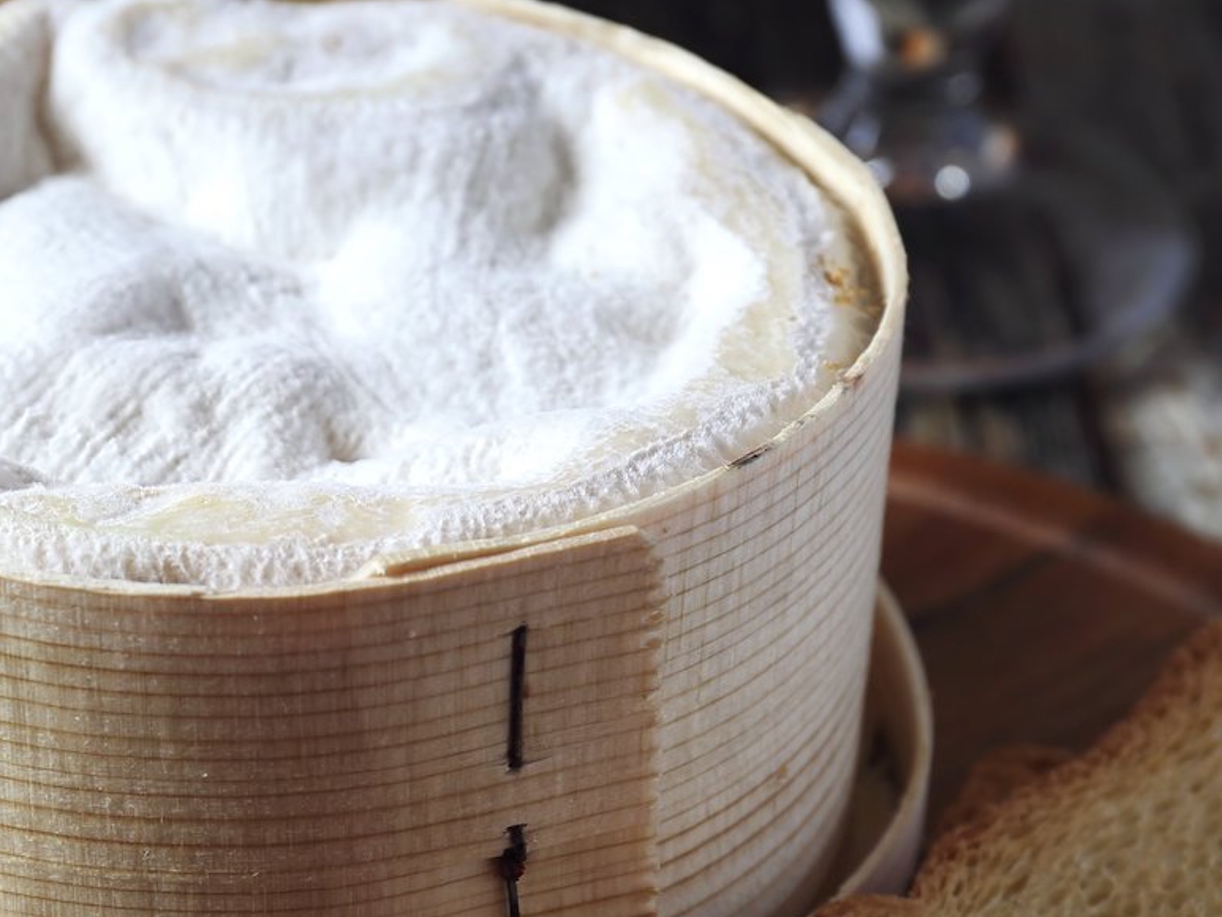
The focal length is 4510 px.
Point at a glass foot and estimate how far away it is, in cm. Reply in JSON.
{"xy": [1036, 269], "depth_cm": 60.8}
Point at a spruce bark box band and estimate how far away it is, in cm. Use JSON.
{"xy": [239, 585], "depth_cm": 36.8}
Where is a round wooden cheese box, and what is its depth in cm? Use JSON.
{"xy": [239, 786], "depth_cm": 37.0}
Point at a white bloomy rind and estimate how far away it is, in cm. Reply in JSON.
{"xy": [226, 285], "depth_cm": 41.0}
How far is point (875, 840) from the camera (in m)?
0.43
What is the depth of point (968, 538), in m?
0.49
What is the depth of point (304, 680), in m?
0.36
